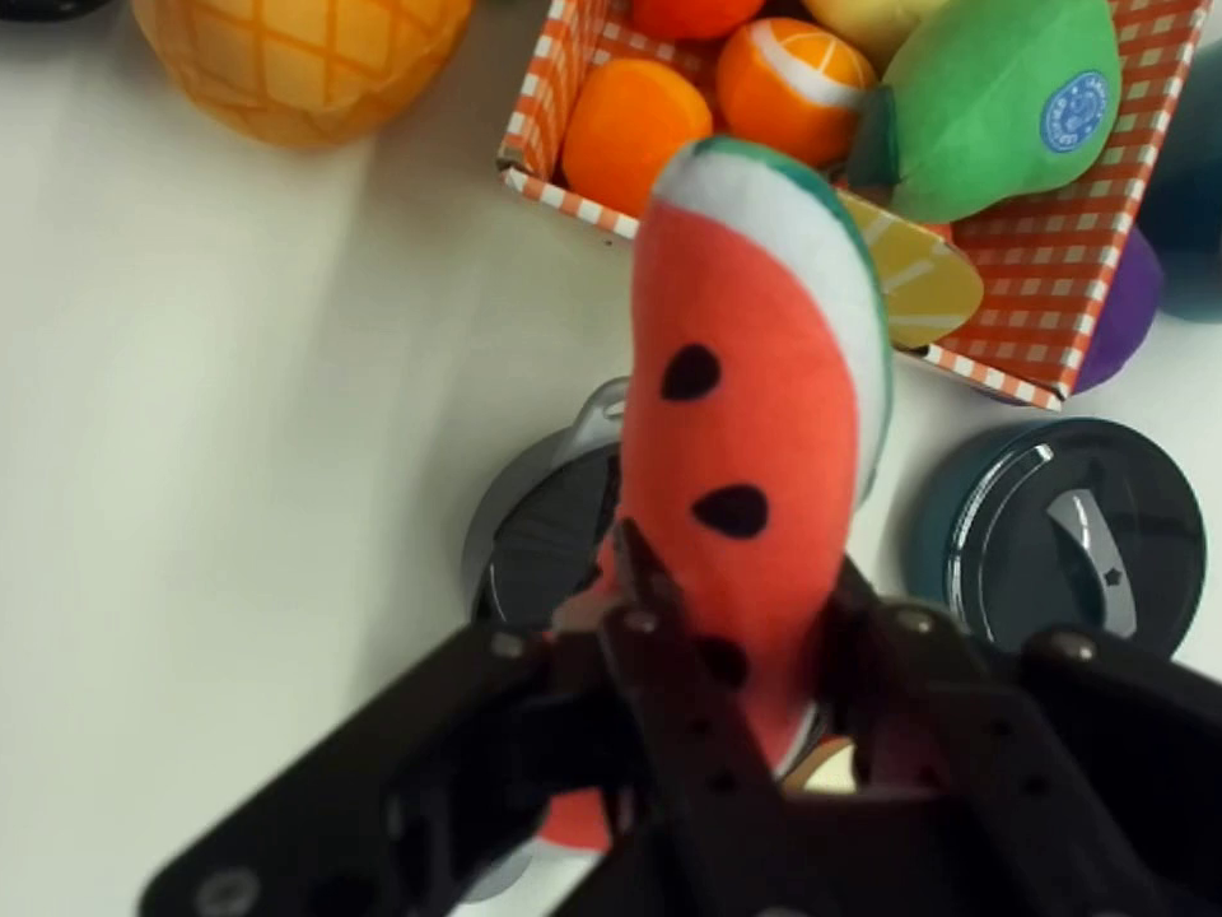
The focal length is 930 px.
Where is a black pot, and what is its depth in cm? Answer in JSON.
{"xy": [542, 535], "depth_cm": 26.7}
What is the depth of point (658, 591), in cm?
13.7
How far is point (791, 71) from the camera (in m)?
0.305
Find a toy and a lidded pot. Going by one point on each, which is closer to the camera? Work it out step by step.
Toy: at (746, 420), depth ~ 13.4 cm
Lidded pot: at (1064, 535), depth ~ 35.9 cm
Comparison: 13.4 < 35.9
Closer to the camera: toy
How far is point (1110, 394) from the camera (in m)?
0.392
